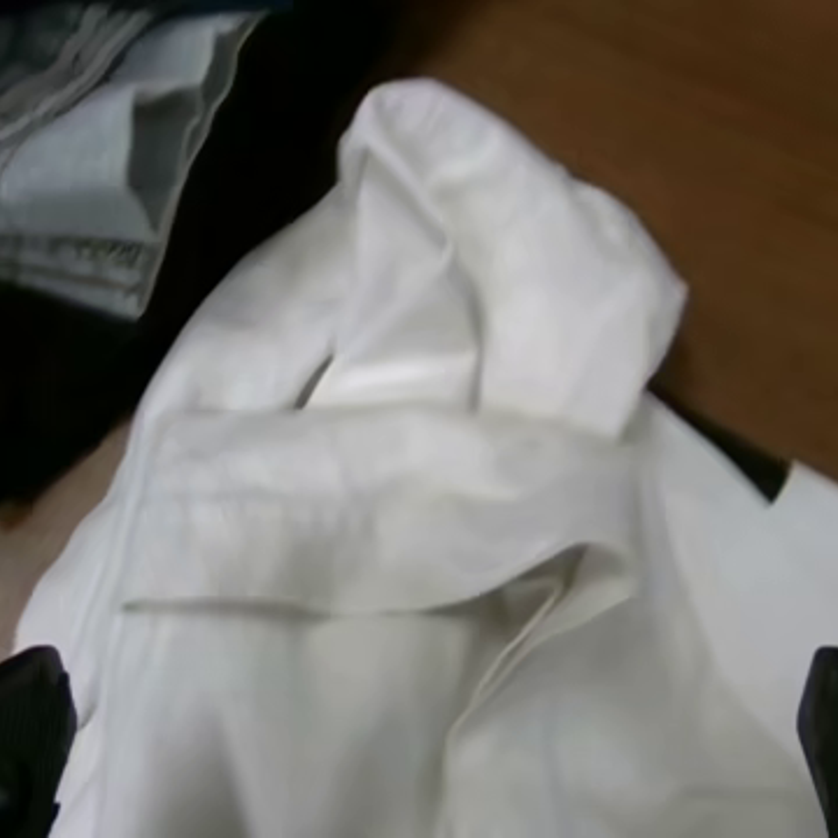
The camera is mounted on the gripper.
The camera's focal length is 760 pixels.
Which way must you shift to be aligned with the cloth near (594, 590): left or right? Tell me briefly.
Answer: Measured against the claw, the cloth near (594, 590) lies right.
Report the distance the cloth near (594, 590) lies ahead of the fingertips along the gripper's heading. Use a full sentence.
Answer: The approach depth from the fingertips to the cloth near (594, 590) is about 67 mm.
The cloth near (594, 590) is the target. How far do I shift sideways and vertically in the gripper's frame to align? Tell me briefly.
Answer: You'd move 35 mm to the right and 38 mm down.
